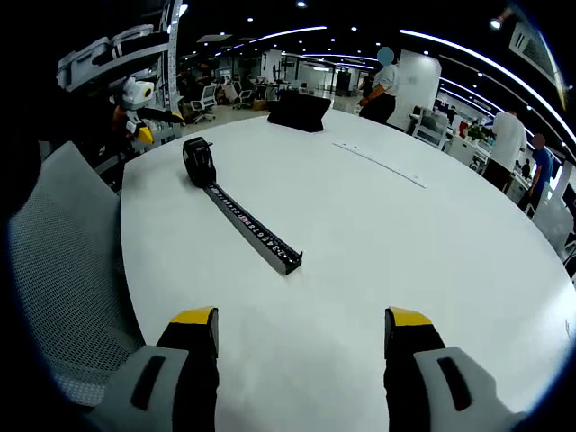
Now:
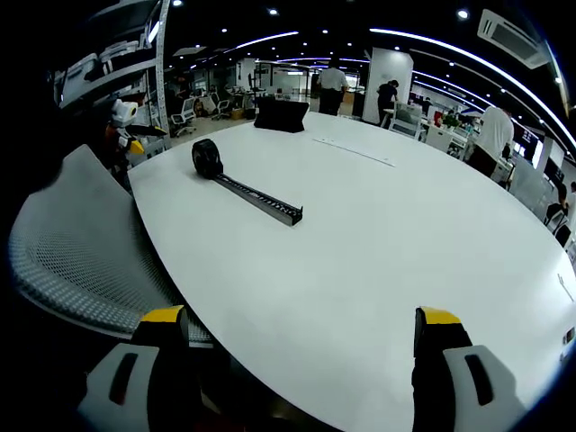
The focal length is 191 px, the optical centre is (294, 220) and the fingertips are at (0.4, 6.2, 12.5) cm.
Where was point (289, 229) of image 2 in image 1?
[282, 279]
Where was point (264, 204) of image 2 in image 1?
[253, 237]
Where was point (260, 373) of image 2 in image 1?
out of view
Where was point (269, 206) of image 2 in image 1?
[259, 241]
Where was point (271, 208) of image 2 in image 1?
[261, 244]
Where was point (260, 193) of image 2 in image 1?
[252, 218]
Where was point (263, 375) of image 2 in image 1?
out of view
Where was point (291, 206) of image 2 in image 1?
[288, 247]
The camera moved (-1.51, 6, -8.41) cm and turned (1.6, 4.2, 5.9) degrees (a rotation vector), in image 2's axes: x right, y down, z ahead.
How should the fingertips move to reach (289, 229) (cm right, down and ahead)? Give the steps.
Same point in image 1: (282, 279)
Lens distortion: small
Without the rotation = (282, 279) rotated by (-1.6, -4.2, -5.9) degrees = (274, 287)
Shift in y = 287 - 229 = 58 px
Pixels from centre = 287 - 220 = 67 px
Depth = (focal length × move down - pixels from centre × move ahead) / shift = (191 × 6 - 67 × (-8.41)) / 58 = (1146 - (-563.47)) / 58 = 1709.47 / 58 = 29.5 cm
Right of the camera = (x - centre x) × depth / focal length = (289 - 294) × 29.5 / 191 = -0.8 cm
Down from the camera = (y - centre y) × depth / focal length = (229 - 220) × 29.5 / 191 = 1.4 cm
Offset = (right, down, depth) - fingertips = (-0.8, 1.4, 29.5) - (0.4, 6.2, 12.5) = (-1.2, -4.8, 17.0) cm
Would the fingertips close on that exact spot? no
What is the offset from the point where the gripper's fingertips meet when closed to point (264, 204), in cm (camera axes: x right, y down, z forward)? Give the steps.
Same point in image 1: (253, 237)
Lens distortion: small
Without the rotation = (253, 237) rotated by (-1.6, -4.2, -5.9) degrees = (240, 248)
Shift in y = 248 - 204 = 44 px
Pixels from centre = 248 - 220 = 28 px
Depth = (focal length × move down - pixels from centre × move ahead) / shift = (191 × 6 - 28 × (-8.41)) / 44 = (1146 - (-235.48)) / 44 = 1381.48 / 44 = 31.4 cm
Right of the camera ≈ -5.1 cm
Down from the camera ≈ -2.7 cm
Offset = (right, down, depth) - fingertips = (-5.1, -2.7, 31.4) - (0.4, 6.2, 12.5) = (-5.5, -8.9, 18.9) cm
Would the fingertips close on that exact spot? no
